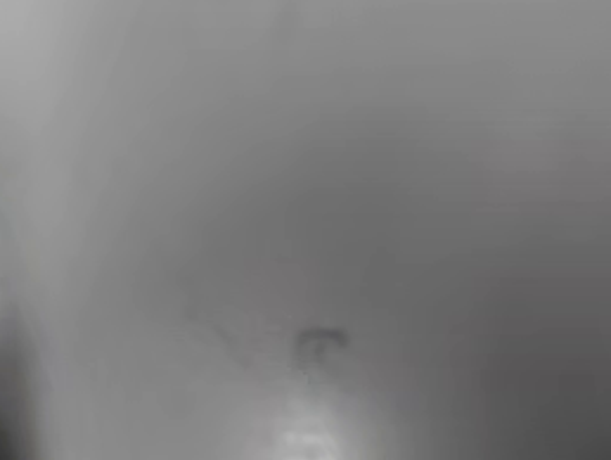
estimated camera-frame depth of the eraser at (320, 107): 9.3 centimetres.
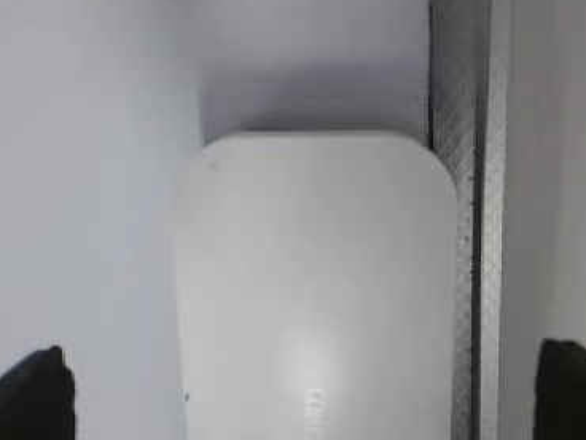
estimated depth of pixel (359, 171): 18.1 centimetres.
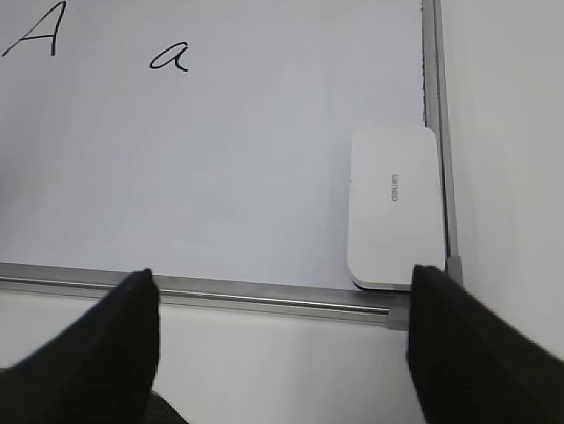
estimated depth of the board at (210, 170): 42.6 centimetres.
